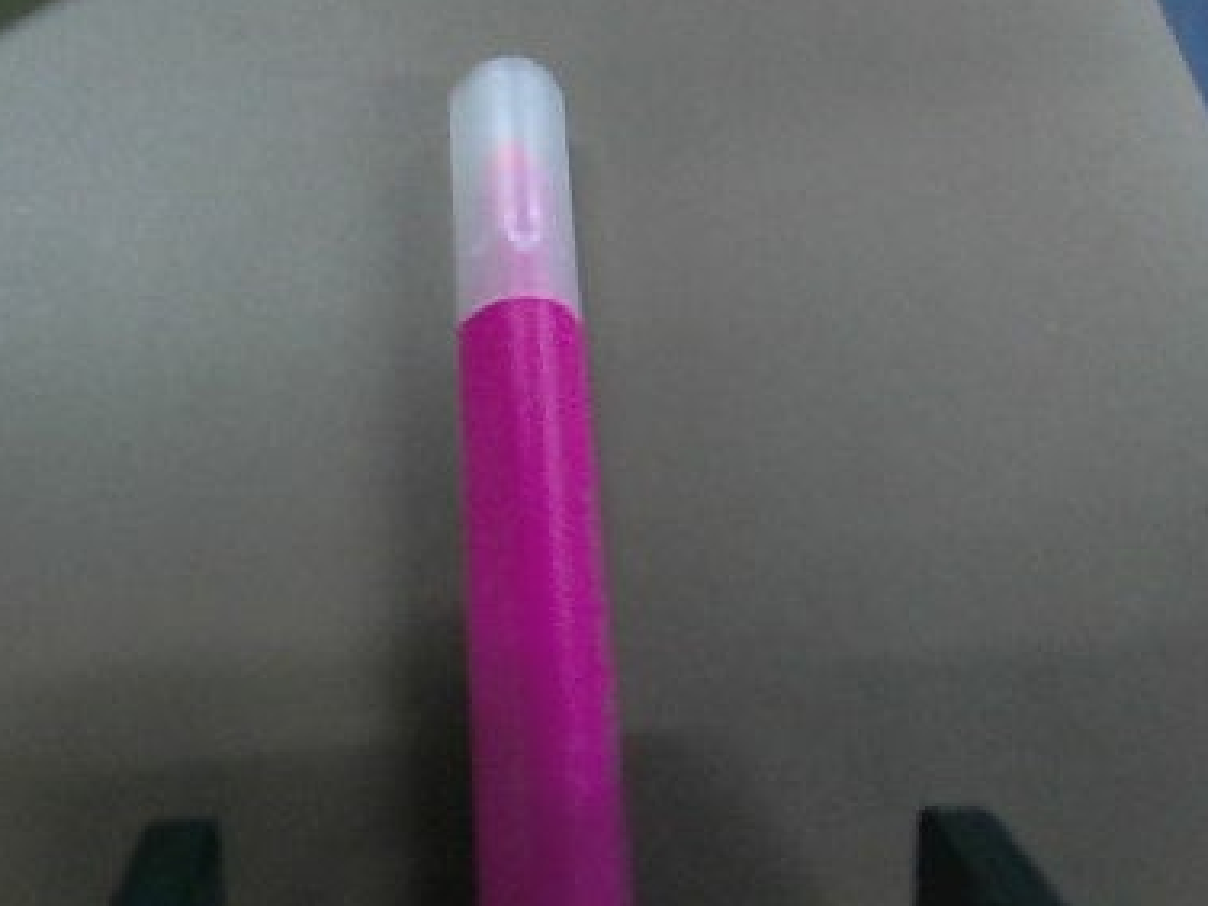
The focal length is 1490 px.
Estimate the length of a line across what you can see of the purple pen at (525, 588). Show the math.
True size ≈ 1.4 cm
Opposite edges: (470, 591), (602, 584)
Size in the image = √((602 - 470)² + (591 - 584)²) = 132 px
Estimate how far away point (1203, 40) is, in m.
0.214
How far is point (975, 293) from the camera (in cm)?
19.4
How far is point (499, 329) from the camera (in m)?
0.176
